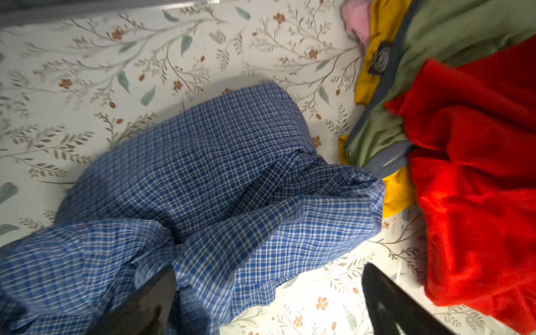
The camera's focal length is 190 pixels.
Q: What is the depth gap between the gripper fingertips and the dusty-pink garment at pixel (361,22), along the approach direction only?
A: ~0.281 m
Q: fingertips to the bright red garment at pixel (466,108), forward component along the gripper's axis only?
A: ~0.132 m
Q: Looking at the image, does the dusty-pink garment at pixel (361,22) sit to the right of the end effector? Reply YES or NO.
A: YES
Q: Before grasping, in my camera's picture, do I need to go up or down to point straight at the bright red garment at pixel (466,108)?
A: up
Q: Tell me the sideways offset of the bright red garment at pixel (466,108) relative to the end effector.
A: 0.204 m to the right
